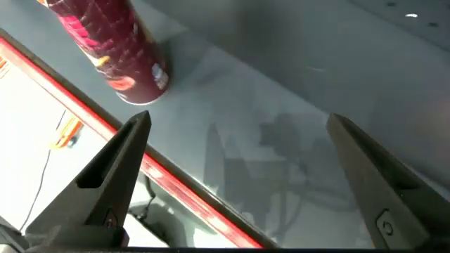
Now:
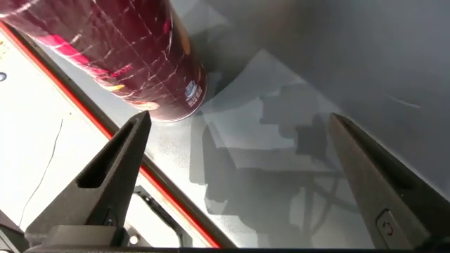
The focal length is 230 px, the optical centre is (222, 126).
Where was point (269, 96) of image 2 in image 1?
[221, 80]
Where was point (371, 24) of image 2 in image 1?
[294, 22]
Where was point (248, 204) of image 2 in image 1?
[211, 161]
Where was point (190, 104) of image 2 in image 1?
[159, 85]
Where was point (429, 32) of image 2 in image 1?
[337, 25]
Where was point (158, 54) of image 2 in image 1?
[127, 40]
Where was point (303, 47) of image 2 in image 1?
[244, 43]
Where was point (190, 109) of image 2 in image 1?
[159, 91]
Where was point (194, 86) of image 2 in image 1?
[159, 69]
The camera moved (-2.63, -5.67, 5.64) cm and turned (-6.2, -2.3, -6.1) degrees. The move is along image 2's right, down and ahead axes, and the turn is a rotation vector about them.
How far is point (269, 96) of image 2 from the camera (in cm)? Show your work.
Same point in image 1: (221, 80)
Lens distortion: small
With the camera's turn undone = (221, 80) rotated by (6.2, 2.3, 6.1) degrees = (237, 54)
Shift in y = 54 - 96 = -42 px
Pixels from centre = 54 - 126 = -72 px
Depth = (focal length × move down - pixels from centre × move ahead) / shift = (230 × (-5.67) - (-72) × 5.64) / (-42) = (-1304.1 - (-406.08)) / (-42) = -898.02 / (-42) = 21.4 cm
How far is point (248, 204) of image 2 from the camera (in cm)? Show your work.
Same point in image 1: (211, 161)
Lens distortion: small
With the camera's turn undone = (211, 161) rotated by (6.2, 2.3, 6.1) degrees = (218, 135)
Shift in y = 135 - 204 = -69 px
Pixels from centre = 135 - 126 = 9 px
Depth = (focal length × move down - pixels from centre × move ahead) / shift = (230 × (-5.67) - 9 × 5.64) / (-69) = (-1304.1 - 50.76) / (-69) = -1354.86 / (-69) = 19.6 cm
